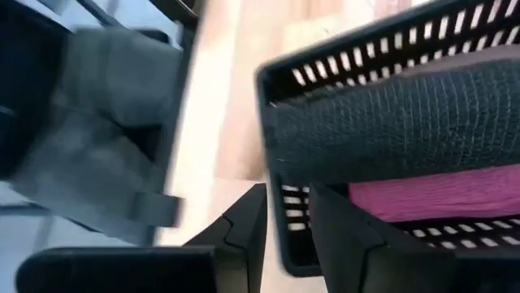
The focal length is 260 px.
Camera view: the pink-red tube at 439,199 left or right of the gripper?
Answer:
right
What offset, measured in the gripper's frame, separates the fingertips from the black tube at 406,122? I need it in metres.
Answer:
right by 0.043 / up by 0.031 / back by 0.002
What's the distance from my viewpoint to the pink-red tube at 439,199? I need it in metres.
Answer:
0.114
